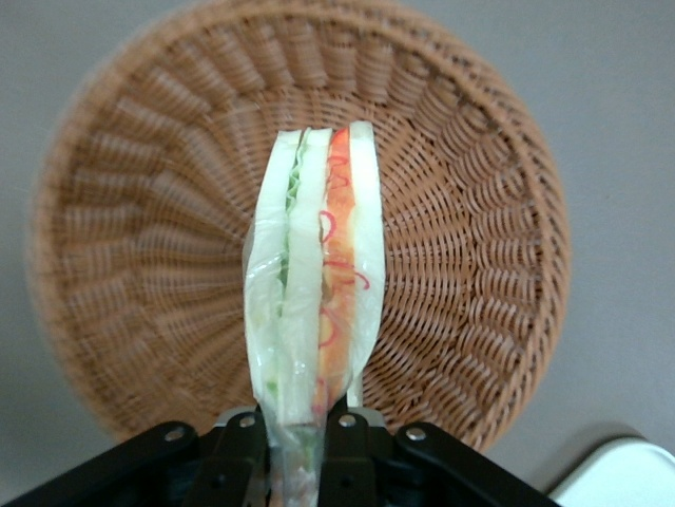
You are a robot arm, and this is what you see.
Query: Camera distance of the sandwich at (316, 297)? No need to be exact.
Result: 0.14 meters
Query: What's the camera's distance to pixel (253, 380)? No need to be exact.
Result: 0.13 meters
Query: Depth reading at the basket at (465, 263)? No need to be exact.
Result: 0.26 meters
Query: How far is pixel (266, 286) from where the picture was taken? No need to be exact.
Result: 0.14 meters
